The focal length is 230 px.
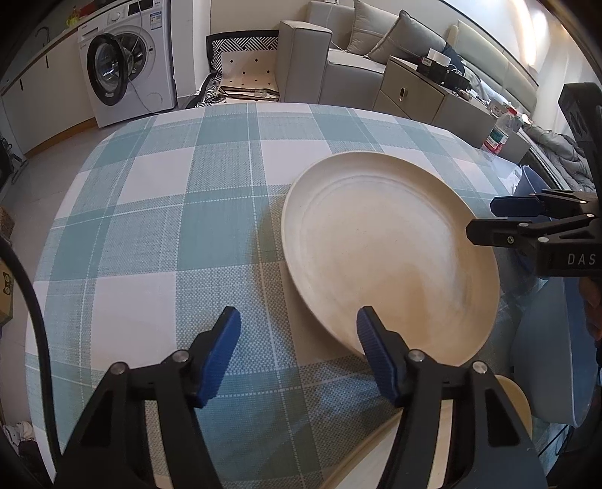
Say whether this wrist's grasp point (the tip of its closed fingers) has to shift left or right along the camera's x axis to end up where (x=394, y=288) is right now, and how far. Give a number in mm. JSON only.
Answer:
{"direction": "right", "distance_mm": 69}

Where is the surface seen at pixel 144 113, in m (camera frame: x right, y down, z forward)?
(-0.963, -0.850, 1.006)

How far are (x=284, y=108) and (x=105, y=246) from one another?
10.91 inches

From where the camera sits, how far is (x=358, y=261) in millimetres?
165

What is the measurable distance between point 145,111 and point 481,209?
5.345 feet

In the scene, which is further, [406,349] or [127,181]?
[127,181]

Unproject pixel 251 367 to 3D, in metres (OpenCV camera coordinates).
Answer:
(-0.028, 0.069, 0.121)

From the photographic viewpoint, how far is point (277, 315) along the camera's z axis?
14.0 centimetres

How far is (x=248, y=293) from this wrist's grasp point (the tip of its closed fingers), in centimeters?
3.6

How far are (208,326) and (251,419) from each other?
6.3cm

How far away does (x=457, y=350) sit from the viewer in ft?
0.400

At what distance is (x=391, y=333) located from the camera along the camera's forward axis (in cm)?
8.8

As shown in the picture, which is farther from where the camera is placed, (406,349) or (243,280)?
(243,280)

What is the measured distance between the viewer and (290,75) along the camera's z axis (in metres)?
0.897

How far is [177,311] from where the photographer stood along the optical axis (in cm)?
13.0

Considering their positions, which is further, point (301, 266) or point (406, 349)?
point (301, 266)

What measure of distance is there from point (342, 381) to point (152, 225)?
0.181 meters

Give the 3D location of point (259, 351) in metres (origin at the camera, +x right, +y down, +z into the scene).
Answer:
(-0.024, 0.060, 0.126)

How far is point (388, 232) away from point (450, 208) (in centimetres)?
8.5

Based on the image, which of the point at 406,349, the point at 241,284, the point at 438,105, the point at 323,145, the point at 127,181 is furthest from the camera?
the point at 438,105

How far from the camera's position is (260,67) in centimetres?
136.8

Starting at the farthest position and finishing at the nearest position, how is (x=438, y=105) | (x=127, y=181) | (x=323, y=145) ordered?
(x=438, y=105) → (x=323, y=145) → (x=127, y=181)

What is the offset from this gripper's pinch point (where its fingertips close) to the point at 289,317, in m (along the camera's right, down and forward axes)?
(-0.006, 0.008, 0.009)

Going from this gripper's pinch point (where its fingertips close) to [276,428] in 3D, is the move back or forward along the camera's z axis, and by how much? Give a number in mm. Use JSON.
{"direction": "back", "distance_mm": 28}

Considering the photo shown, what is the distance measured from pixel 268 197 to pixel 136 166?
0.521 ft

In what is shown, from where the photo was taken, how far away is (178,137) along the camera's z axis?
0.224m

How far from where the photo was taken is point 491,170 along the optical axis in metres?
0.315
